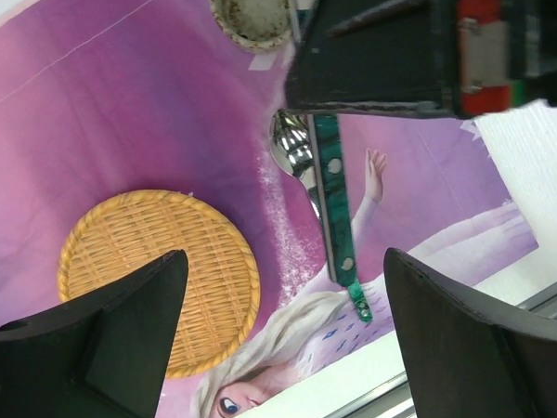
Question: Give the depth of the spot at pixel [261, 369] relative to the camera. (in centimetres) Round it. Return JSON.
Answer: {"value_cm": 35}

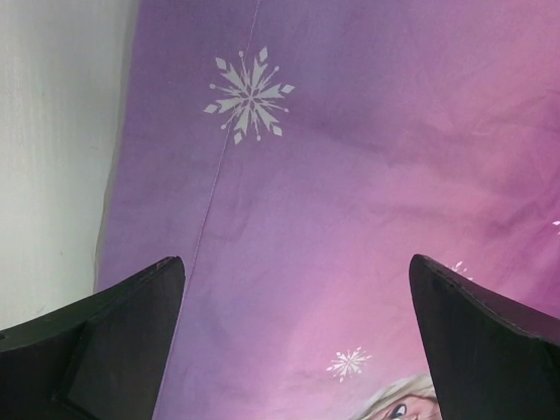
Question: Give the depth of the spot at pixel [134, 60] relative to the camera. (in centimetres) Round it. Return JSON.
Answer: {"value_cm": 17}

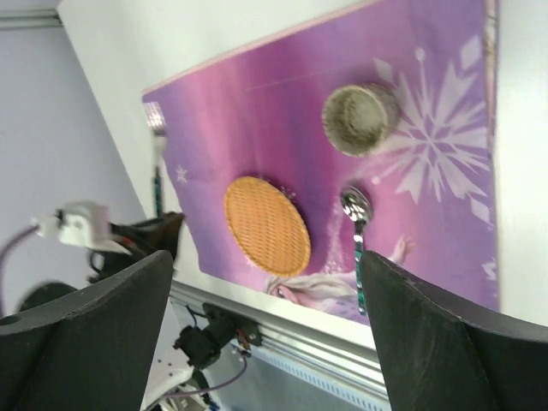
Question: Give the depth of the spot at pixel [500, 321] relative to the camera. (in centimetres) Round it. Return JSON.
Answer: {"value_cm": 7}

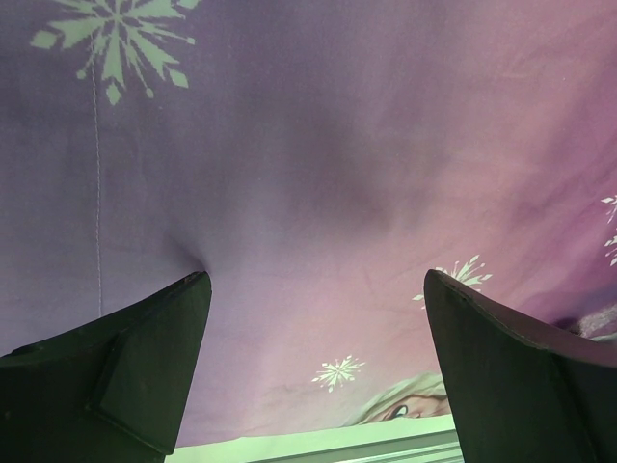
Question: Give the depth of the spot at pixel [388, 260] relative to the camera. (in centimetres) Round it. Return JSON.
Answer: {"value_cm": 18}

